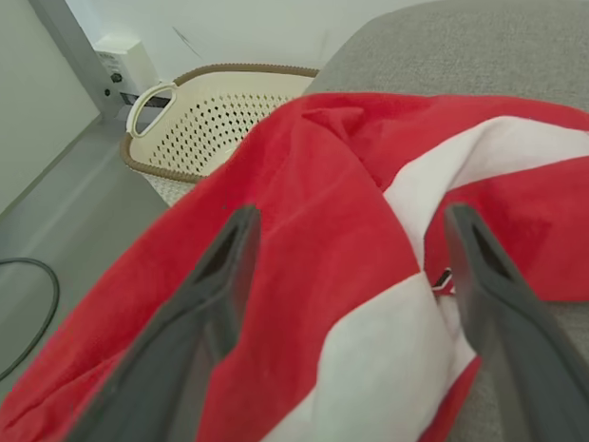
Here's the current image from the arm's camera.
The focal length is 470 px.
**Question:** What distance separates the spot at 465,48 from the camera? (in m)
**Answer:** 0.249 metres.

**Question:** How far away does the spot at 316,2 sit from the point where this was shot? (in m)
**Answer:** 0.530 metres.

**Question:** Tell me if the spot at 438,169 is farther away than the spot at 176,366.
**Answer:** Yes.

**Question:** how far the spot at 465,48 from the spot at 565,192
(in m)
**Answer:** 0.155 metres.

